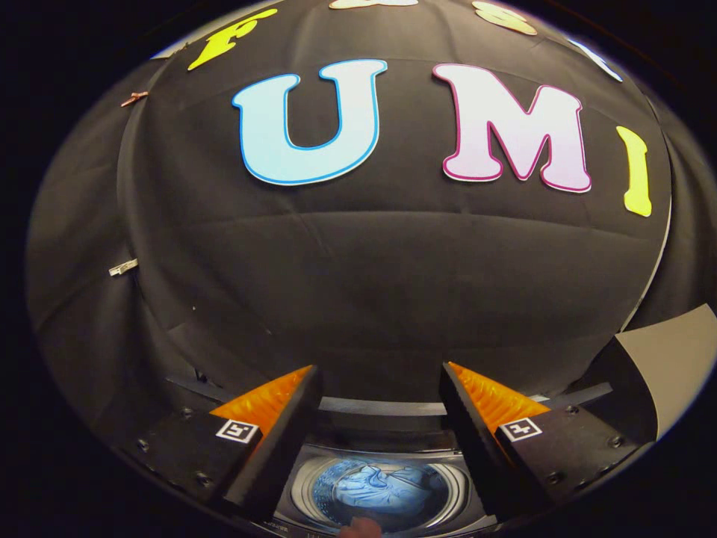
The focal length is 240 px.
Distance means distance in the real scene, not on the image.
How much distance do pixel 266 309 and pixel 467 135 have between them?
1.777 ft

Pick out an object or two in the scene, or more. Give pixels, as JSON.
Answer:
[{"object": "washing machine", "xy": [379, 485]}]

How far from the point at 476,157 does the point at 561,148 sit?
0.598 feet

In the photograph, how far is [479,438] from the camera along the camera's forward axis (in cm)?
6.3

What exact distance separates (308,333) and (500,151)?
1.818 ft

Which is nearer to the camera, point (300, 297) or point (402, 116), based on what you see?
point (402, 116)

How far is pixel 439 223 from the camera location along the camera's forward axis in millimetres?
375

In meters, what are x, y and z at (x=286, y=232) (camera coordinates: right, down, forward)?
(-0.128, -0.075, 0.417)

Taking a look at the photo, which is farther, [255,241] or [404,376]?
[404,376]

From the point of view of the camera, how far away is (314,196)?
0.379m

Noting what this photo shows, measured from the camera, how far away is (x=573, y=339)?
44.4cm

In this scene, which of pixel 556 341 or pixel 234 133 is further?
pixel 556 341

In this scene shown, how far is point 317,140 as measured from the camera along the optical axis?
0.334m

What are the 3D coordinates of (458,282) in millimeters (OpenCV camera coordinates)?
(183, 27, 420)

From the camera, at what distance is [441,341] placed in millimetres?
489

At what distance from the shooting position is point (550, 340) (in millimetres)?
453

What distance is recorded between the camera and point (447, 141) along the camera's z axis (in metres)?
0.310

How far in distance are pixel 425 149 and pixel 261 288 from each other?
0.424 metres
